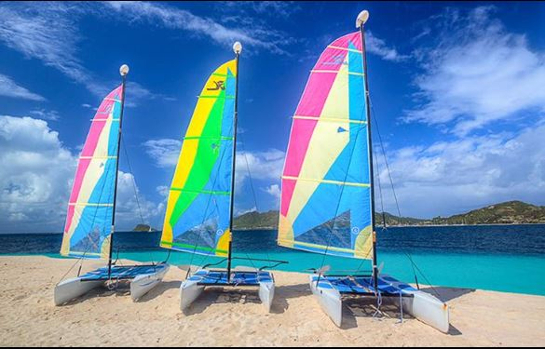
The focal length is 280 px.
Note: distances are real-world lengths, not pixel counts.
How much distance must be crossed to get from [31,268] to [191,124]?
14.0 meters

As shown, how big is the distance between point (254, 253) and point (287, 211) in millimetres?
25698

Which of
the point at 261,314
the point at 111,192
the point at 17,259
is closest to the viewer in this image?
the point at 261,314

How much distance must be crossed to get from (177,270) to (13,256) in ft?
72.1

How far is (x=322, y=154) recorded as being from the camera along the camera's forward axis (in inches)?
331

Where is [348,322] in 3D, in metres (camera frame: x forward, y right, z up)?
(6.62, 1.78, -3.47)

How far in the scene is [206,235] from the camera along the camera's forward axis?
29.8 feet

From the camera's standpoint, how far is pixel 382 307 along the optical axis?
7648mm

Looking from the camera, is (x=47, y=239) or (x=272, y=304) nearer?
(x=272, y=304)

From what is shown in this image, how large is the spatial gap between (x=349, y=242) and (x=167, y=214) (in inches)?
233

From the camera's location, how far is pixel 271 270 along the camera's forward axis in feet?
54.3

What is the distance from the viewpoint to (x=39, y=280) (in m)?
11.8

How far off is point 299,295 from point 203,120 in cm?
663

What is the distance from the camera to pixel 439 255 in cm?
2627

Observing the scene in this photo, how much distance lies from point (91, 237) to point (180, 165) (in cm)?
411

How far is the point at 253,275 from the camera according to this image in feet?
30.0

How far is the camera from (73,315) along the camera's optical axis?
7.27 metres

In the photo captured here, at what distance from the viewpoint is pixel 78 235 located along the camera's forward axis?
33.0 ft

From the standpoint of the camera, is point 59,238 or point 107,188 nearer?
point 107,188

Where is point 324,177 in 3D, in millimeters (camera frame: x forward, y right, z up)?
(8297, 1523, -79)

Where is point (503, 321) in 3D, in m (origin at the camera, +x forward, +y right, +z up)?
(7.12, 5.80, -3.70)

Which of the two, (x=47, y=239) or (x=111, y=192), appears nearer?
(x=111, y=192)

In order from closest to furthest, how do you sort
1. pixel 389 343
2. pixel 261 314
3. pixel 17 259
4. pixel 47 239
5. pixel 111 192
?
1. pixel 389 343
2. pixel 261 314
3. pixel 111 192
4. pixel 17 259
5. pixel 47 239
